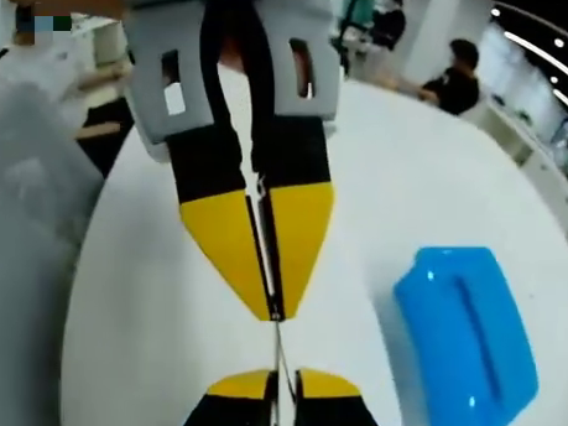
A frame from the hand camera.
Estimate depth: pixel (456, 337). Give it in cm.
19.8 centimeters.

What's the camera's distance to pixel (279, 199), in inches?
3.2 inches.

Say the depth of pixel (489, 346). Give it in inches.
7.3 inches.

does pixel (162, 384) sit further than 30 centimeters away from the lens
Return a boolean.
False

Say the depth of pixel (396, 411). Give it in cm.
14.7 centimeters.

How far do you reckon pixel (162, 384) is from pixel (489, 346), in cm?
30.4 centimeters.

